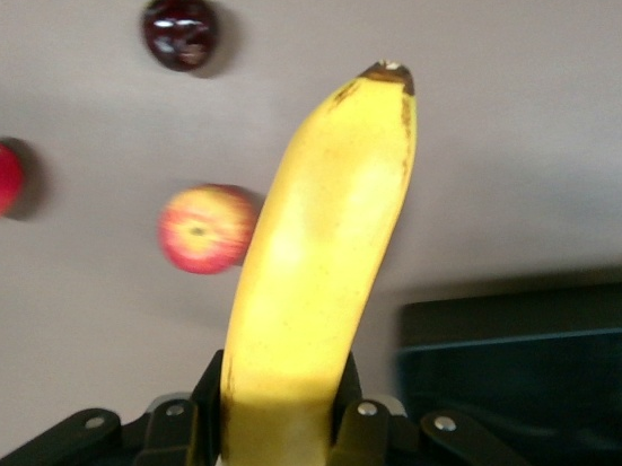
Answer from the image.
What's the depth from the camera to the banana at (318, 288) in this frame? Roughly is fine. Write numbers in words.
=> Eleven centimetres
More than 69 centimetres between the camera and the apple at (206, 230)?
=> No
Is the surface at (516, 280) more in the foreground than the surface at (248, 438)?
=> No
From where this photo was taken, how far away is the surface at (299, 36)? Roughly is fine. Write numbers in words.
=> Thirty-five centimetres
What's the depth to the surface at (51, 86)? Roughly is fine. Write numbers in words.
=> Thirty-nine centimetres
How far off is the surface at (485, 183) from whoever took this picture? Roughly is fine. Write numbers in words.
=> Thirty-six centimetres
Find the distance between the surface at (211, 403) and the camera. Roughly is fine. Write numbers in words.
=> Thirteen centimetres
